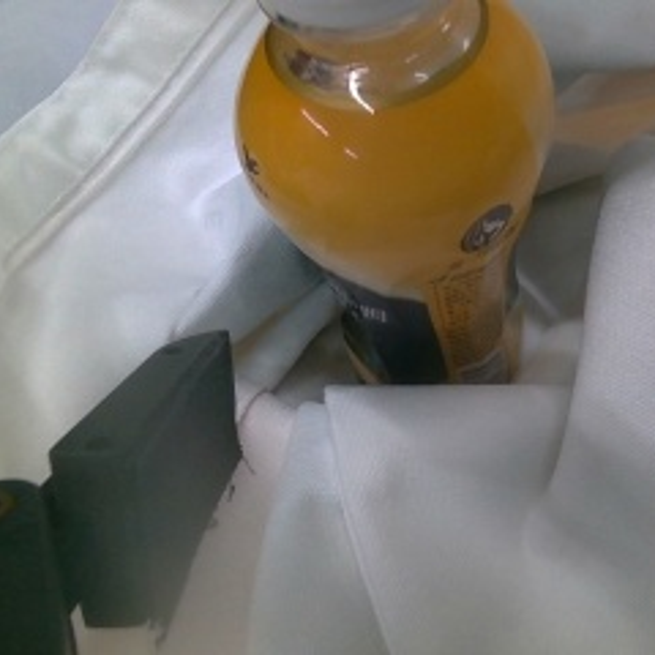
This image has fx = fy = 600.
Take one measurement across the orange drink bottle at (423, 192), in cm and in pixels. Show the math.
Physical span ≈ 4.9 cm
Endpoints: (257, 192), (533, 192)
Span in the image = 533 - 257 = 276 px
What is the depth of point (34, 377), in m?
0.156
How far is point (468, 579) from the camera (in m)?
0.130
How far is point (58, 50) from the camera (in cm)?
31.7
